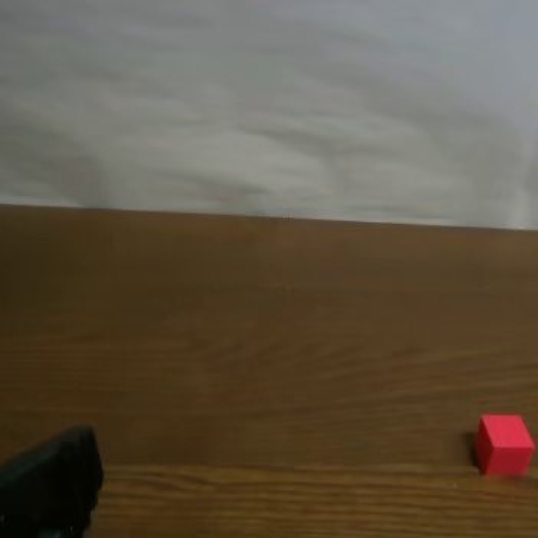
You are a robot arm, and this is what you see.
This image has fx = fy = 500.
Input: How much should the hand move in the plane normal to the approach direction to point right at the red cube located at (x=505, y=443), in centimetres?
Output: Right: 9.5 cm, down: 15.2 cm
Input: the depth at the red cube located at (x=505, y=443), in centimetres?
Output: 30.3 cm
